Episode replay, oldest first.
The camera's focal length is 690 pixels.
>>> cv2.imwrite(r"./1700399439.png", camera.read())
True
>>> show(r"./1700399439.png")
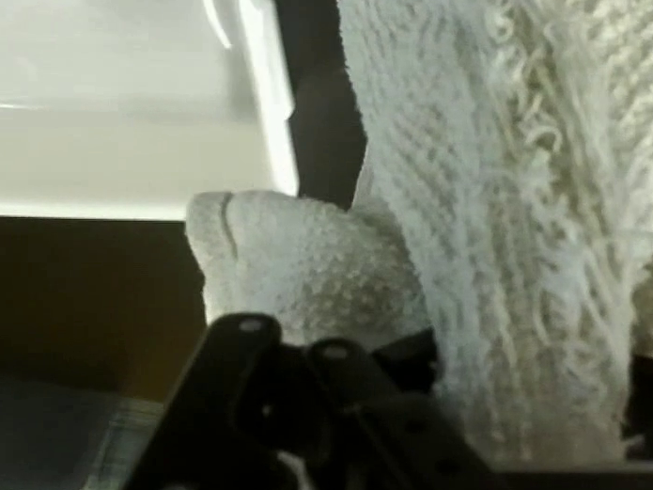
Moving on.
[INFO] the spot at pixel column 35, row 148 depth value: 22 inches
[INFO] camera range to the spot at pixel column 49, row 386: 38 inches
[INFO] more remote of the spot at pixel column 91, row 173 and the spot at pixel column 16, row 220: the spot at pixel column 16, row 220
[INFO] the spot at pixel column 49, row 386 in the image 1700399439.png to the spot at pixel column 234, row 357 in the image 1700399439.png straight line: 37 inches
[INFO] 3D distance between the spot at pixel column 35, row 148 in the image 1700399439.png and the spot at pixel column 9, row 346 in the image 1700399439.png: 17 inches
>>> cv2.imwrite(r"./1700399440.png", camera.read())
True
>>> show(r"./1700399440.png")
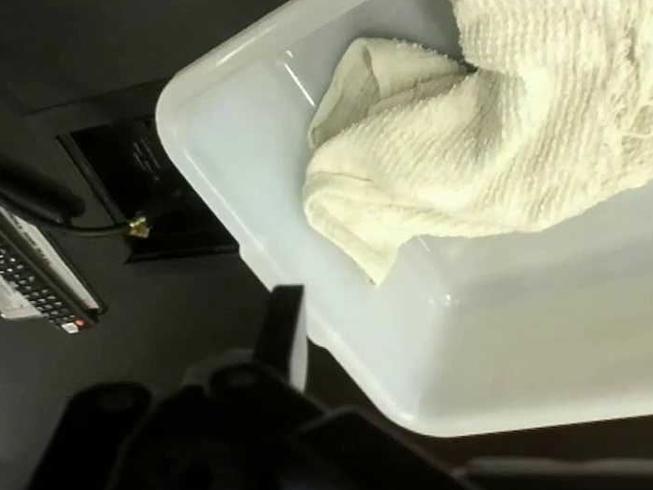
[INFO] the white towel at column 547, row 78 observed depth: 11 inches
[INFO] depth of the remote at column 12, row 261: 23 inches
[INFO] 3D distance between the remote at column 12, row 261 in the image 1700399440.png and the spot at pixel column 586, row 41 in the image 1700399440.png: 20 inches
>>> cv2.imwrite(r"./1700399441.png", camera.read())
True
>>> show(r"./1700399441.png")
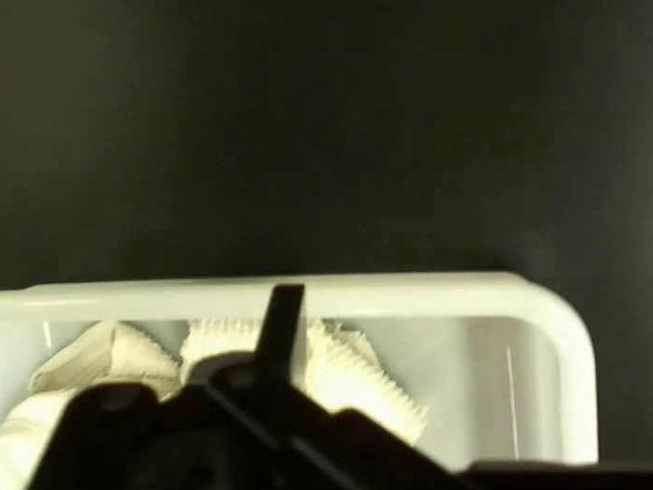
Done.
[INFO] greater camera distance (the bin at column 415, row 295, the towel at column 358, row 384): the towel
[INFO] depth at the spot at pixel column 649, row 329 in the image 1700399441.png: 14 inches
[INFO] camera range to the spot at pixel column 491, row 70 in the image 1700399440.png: 11 inches
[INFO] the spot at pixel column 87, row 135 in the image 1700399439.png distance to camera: 22 inches
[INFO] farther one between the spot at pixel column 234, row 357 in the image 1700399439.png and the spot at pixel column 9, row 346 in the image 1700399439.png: the spot at pixel column 9, row 346 in the image 1700399439.png
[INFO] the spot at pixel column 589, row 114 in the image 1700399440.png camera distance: 11 inches
